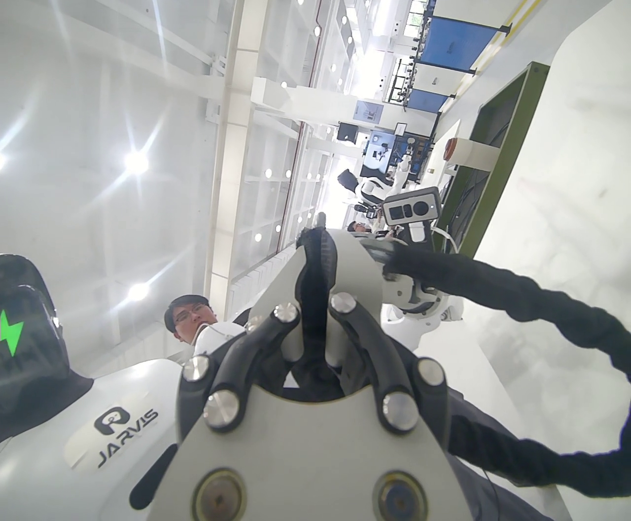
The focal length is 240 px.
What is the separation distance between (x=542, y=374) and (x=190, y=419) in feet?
1.316

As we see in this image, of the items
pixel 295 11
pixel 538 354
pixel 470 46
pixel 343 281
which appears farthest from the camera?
pixel 295 11

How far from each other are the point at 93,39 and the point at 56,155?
126.4 centimetres

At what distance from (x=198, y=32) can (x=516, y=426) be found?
487.3 cm

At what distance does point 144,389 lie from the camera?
0.975ft

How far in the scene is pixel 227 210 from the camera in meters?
4.416

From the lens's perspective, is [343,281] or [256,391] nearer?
[256,391]

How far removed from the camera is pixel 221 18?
3.397 metres

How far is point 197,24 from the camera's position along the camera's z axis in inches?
122.30

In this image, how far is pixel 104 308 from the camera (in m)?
3.232

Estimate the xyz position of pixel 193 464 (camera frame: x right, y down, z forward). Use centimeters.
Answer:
(-2.6, 4.6, 4.9)

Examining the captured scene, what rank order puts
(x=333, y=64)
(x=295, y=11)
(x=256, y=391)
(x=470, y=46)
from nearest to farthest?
1. (x=256, y=391)
2. (x=470, y=46)
3. (x=295, y=11)
4. (x=333, y=64)

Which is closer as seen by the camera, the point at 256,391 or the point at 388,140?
the point at 256,391

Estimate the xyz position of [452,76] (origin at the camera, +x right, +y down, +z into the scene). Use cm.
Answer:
(251.6, -316.0, 400.6)

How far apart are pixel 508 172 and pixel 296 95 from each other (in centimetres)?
491.7

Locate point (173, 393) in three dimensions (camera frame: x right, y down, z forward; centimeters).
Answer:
(-18.5, 18.8, 30.7)

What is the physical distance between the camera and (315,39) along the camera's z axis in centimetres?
525.3

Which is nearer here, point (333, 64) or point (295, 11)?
point (295, 11)

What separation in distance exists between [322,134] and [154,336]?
6194 mm

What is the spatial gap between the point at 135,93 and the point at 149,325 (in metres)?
3.521

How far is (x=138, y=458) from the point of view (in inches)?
9.01

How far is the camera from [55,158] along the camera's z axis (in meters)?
2.243

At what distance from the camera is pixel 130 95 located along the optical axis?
2706 mm
